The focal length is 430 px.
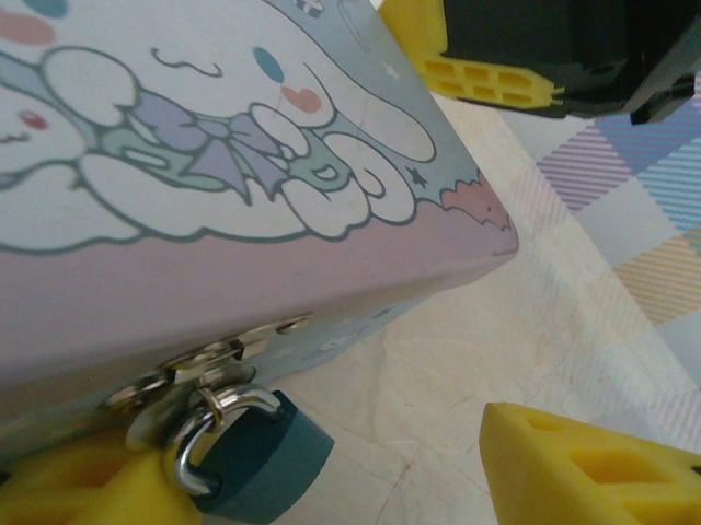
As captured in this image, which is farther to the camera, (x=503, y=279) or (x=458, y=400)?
(x=503, y=279)

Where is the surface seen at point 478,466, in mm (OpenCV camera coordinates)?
(54, 81, 171)

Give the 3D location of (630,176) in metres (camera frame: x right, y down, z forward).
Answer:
(0.366, -0.112, 0.545)

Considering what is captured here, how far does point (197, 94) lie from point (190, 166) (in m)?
0.014

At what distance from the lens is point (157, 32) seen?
0.061 meters

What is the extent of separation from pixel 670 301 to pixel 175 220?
655 millimetres

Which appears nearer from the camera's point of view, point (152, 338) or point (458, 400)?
point (152, 338)

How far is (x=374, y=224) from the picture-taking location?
7.3 cm

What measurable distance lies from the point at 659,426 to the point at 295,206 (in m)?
0.397

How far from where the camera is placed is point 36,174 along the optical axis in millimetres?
40

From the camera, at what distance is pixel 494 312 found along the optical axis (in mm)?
252

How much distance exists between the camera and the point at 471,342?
218 mm

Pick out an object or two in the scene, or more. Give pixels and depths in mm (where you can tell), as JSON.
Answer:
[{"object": "hasp", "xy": [209, 366]}, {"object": "pale blue cartoon tin", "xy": [220, 164], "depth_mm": 56}, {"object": "padlock", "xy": [257, 453], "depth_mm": 77}]

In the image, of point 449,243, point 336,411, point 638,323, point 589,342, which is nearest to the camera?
point 449,243

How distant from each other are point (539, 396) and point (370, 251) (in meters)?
0.209

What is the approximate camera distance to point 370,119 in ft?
0.299

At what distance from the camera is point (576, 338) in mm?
316

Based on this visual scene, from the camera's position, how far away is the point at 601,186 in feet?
1.856
